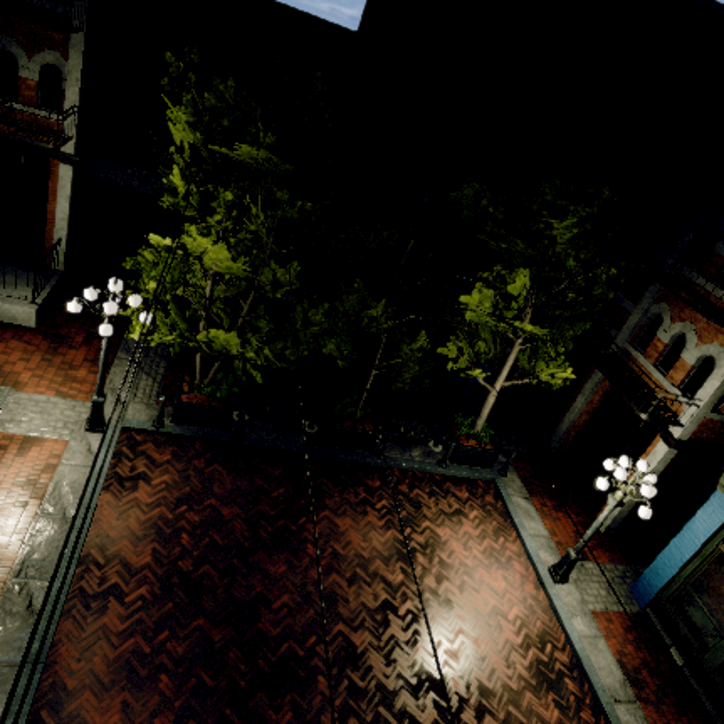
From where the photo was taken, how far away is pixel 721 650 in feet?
37.2

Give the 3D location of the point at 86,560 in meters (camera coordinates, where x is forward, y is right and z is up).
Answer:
(9.66, -4.78, -3.40)

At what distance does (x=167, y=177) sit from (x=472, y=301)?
681 centimetres

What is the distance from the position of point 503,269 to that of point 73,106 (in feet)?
36.4

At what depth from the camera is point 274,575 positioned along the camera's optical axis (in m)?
10.7

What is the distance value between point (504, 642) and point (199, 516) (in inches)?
259

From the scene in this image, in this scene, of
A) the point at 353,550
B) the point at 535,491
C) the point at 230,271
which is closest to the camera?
the point at 230,271

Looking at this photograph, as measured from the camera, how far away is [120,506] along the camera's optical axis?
35.1 ft

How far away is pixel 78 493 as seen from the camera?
10459 millimetres

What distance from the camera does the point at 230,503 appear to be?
11.7 metres

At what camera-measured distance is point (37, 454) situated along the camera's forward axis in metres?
10.9

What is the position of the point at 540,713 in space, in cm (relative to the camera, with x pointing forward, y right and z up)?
(1028, 320, -626)

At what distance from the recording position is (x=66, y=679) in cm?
820

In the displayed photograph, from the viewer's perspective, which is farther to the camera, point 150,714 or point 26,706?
point 150,714

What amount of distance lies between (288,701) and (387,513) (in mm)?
4681

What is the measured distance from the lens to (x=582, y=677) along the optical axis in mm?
11178

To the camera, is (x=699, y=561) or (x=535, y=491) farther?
(x=535, y=491)

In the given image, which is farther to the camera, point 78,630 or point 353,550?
point 353,550

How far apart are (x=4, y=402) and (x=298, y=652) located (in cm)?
744

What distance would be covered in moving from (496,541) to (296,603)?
17.7ft

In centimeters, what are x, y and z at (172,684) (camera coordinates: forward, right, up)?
(862, -288, -485)

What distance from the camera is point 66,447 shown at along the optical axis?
11.2 meters

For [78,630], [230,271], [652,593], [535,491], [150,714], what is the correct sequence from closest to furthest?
1. [150,714]
2. [78,630]
3. [230,271]
4. [652,593]
5. [535,491]
